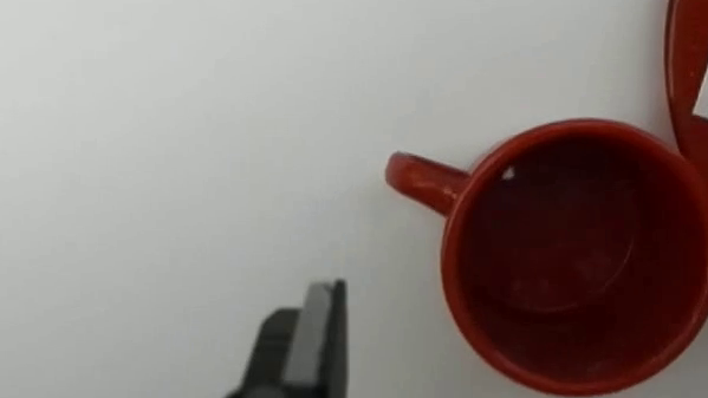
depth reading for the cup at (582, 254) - 354mm
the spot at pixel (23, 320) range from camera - 384mm
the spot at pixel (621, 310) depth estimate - 327mm
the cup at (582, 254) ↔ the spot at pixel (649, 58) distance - 85mm
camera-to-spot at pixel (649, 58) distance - 346mm
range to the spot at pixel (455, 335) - 366mm
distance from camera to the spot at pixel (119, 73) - 368mm
